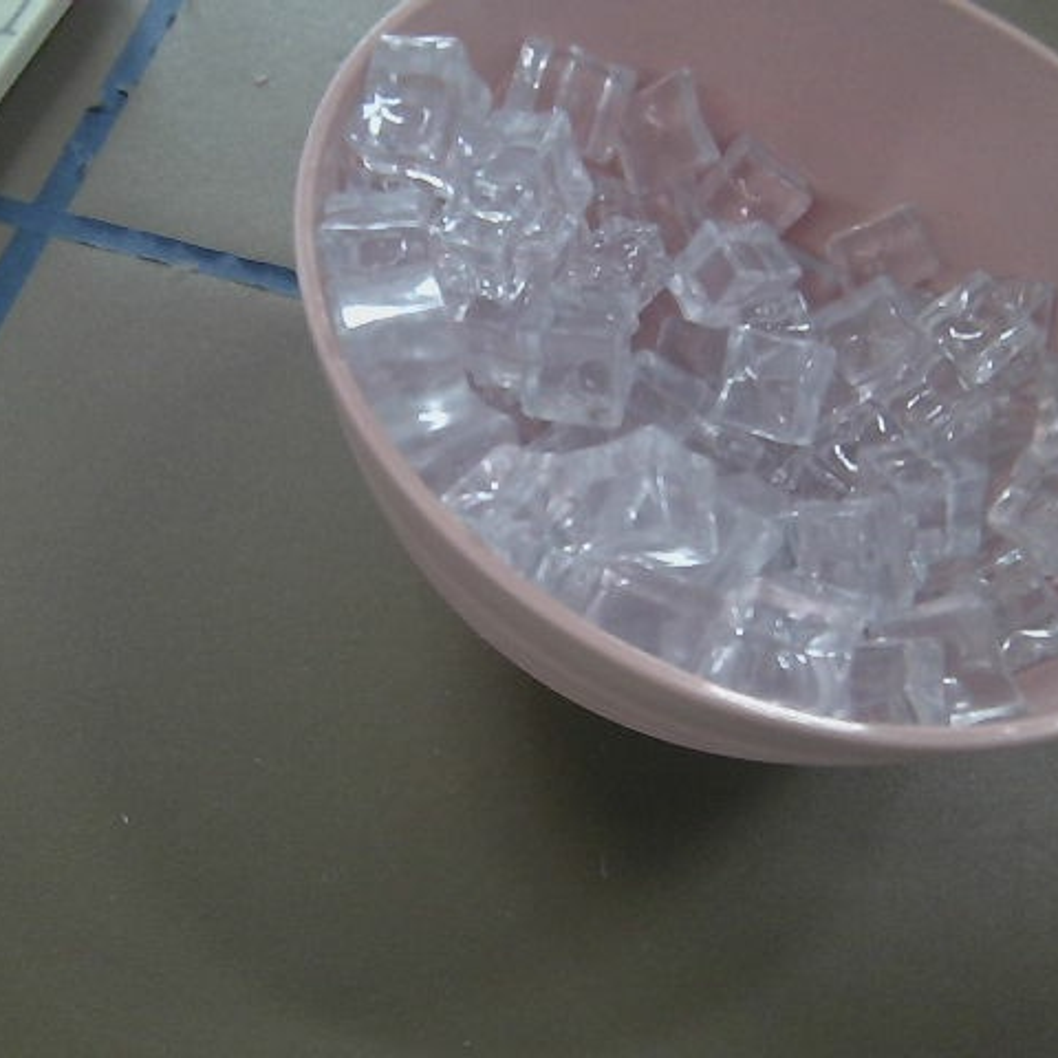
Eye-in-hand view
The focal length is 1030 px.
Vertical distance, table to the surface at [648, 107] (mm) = 65
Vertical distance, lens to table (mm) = 240
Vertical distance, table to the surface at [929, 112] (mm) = 75
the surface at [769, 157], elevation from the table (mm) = 55
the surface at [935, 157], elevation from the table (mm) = 67
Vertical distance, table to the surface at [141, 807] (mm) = 0
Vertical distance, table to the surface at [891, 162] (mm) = 62
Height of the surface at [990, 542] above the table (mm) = 52
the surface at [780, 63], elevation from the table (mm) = 73
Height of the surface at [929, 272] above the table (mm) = 49
